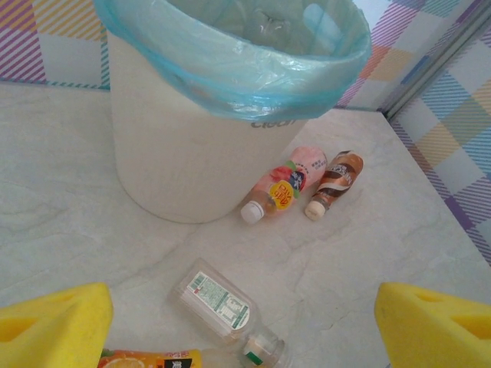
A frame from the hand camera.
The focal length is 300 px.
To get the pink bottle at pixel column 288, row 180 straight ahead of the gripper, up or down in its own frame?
down
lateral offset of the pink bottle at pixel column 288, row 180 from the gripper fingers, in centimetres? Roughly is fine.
right by 7 cm
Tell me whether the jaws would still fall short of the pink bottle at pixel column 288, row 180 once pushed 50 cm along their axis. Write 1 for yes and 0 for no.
0
